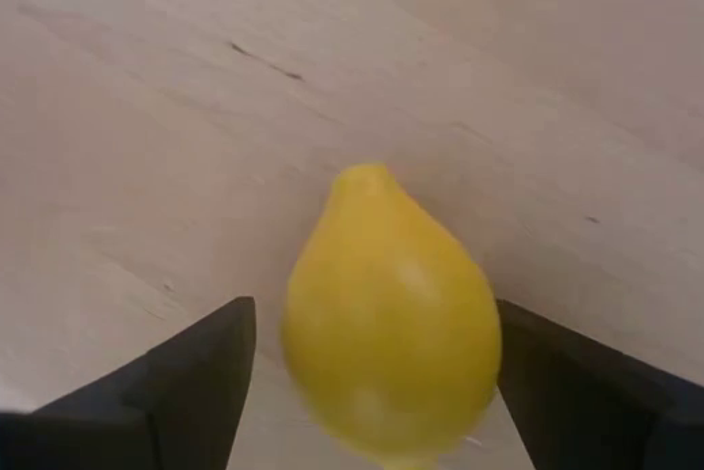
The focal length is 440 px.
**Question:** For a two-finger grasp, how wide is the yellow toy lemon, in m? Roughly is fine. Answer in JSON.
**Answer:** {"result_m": 0.05}

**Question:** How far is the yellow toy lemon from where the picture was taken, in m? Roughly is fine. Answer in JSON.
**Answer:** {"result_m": 0.08}

